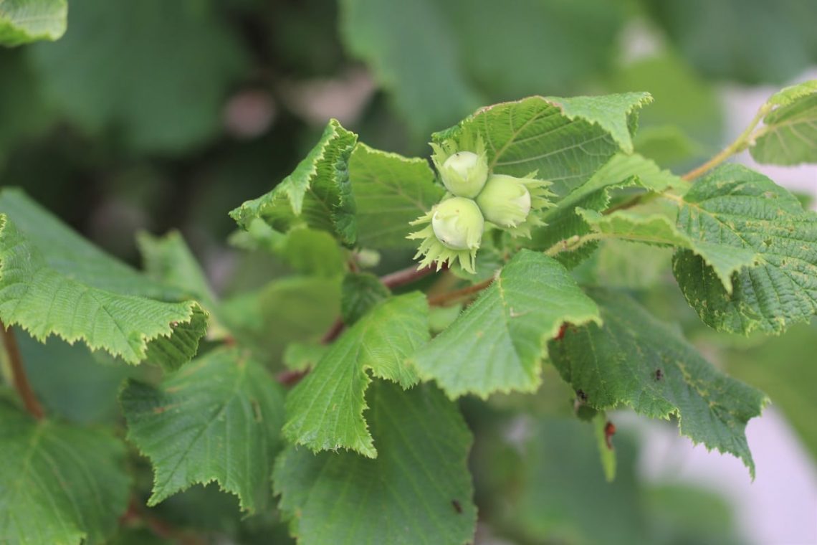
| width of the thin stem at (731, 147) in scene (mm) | 3 |
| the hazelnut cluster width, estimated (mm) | 41 |
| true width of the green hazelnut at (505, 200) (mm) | 16 |
